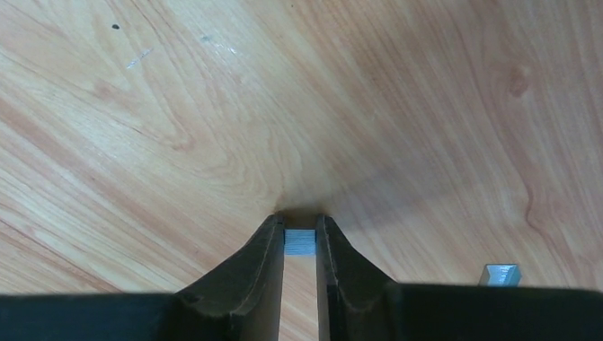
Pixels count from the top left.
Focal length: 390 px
If you stretched a string from the point at column 501, row 208 straight to the point at column 494, row 100, how long would it be, in millimetres? Digits only.
=> 47
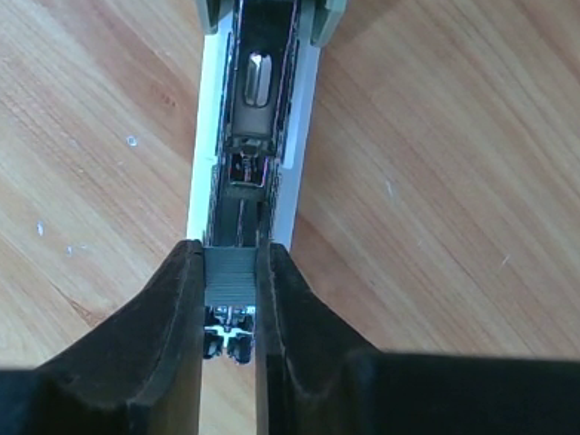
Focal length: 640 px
If you stretched a string from the point at column 568, row 351 straight to the point at column 33, row 314, how long would it be, in millimetres? Digits only.
=> 168
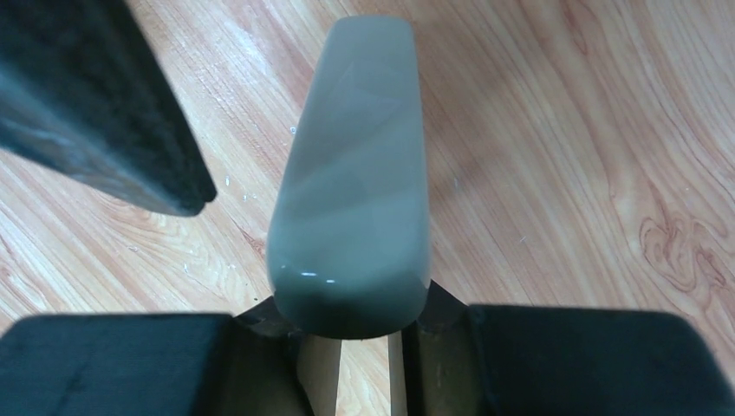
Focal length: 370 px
If you stretched a string from the point at column 368, row 399 straight to the point at column 247, row 110, how long would it be, in millimetres? Digits only.
=> 169
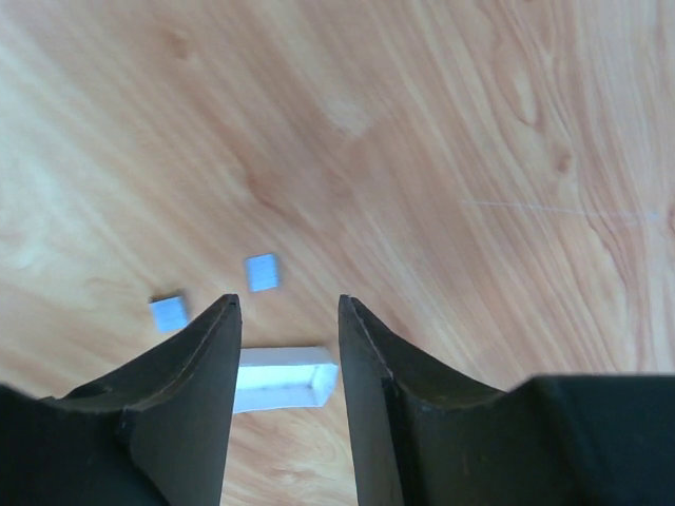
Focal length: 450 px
If you stretched a string from the point at column 92, row 34 straight to the point at column 123, row 230, how long would it be, in millimetres? Digits only.
=> 68
